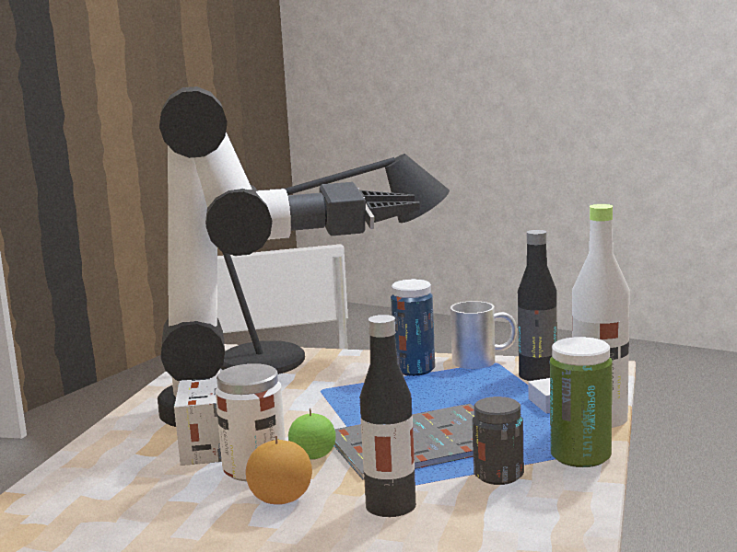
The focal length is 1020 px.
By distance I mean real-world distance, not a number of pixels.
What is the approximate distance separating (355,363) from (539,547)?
2.161ft

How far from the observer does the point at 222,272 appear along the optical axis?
9.402ft

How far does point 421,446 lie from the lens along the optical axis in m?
1.347

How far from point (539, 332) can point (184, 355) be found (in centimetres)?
53.4

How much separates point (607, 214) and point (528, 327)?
281 mm

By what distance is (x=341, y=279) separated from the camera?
2.931m

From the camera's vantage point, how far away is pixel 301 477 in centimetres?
120.4

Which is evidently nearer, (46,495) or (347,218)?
(46,495)

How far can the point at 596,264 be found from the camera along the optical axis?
136.1 centimetres

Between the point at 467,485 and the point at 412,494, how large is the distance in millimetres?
93

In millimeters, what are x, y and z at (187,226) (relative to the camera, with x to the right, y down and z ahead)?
(-252, -69, 1425)

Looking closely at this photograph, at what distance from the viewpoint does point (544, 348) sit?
5.151 feet

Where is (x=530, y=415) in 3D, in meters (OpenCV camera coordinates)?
(0.230, 0.198, 1.455)

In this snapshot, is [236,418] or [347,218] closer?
[236,418]

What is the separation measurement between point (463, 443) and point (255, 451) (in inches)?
11.42

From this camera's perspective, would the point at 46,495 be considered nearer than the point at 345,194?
Yes

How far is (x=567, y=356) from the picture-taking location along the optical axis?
49.25 inches

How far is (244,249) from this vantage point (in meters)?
1.412

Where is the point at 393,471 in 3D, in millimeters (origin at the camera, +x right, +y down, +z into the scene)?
(29, 224, 1170)

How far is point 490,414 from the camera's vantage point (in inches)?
48.21

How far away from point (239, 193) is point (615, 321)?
1.753 feet
